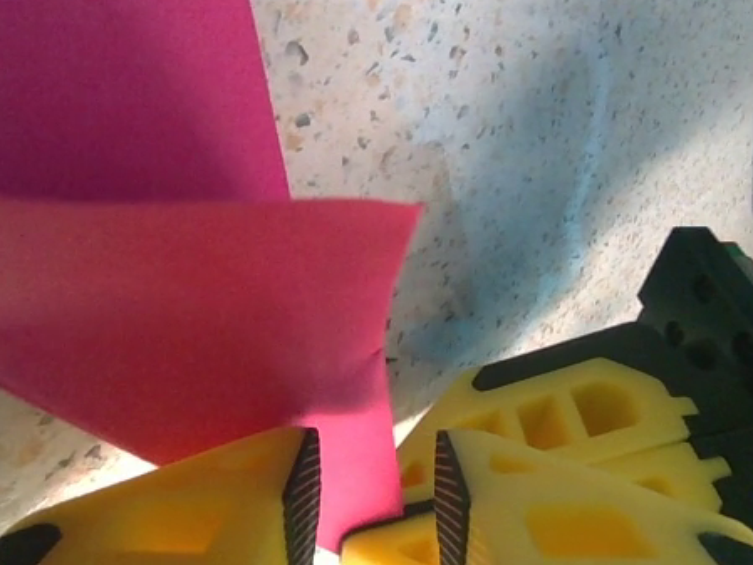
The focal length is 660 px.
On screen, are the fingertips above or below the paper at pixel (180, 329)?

In the camera image, the fingertips are below the paper at pixel (180, 329).

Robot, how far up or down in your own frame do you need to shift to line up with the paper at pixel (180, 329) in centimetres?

2 centimeters up.

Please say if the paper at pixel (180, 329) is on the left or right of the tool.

Should be left.

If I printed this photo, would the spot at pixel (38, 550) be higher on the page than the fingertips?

No.

